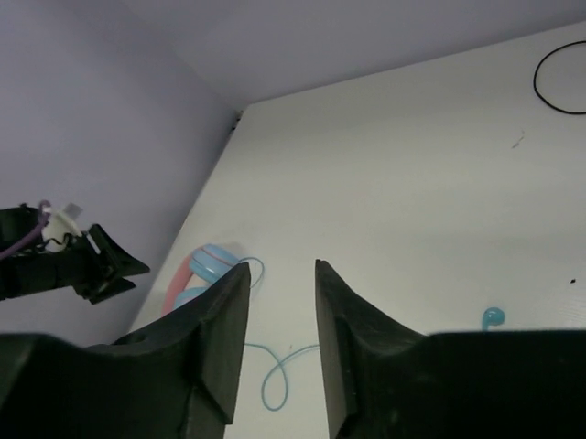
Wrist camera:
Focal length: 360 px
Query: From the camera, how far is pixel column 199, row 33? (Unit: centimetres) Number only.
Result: 77.2
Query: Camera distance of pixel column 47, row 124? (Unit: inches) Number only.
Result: 27.2
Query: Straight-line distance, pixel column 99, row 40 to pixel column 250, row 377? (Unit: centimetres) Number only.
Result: 72.7
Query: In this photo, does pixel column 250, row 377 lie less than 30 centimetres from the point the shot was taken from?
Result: No
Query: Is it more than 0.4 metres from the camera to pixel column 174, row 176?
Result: Yes
